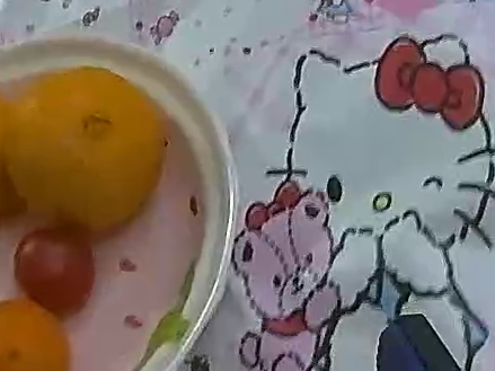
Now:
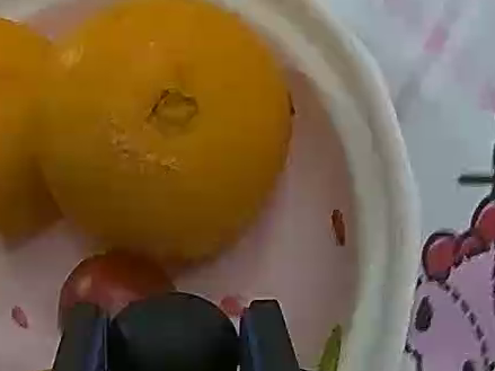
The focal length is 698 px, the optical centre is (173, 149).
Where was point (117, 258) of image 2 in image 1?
[56, 229]
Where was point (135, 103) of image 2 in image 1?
[76, 121]
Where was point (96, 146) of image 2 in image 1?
[49, 148]
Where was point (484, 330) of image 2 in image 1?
[284, 256]
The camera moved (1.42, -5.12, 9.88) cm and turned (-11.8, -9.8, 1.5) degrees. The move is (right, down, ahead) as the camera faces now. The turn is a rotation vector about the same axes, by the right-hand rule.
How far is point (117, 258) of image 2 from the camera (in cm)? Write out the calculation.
Match in image 1: (56, 229)
Lens distortion: small
With the camera's turn undone = (56, 229) rotated by (11.8, 9.8, -1.5) degrees = (177, 86)
Shift in y = 86 - 258 = -172 px
Pixels from centre = 86 - 149 = -63 px
Depth = (focal length * move down - pixels from centre * move ahead) / shift = (698 * (-5.12) - (-63) * 9.88) / (-172) = (-3573.76 - (-622.44)) / (-172) = -2951.32 / (-172) = 17.2 cm
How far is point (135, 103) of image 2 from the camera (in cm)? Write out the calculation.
Match in image 1: (76, 121)
Lens distortion: small
With the camera's turn undone = (76, 121) rotated by (11.8, 9.8, -1.5) degrees = (193, -25)
Shift in y = -25 - 103 = -128 px
Pixels from centre = -25 - 149 = -174 px
Depth = (focal length * move down - pixels from centre * move ahead) / shift = (698 * (-5.12) - (-174) * 9.88) / (-128) = (-3573.76 - (-1719.12)) / (-128) = -1854.64 / (-128) = 14.5 cm
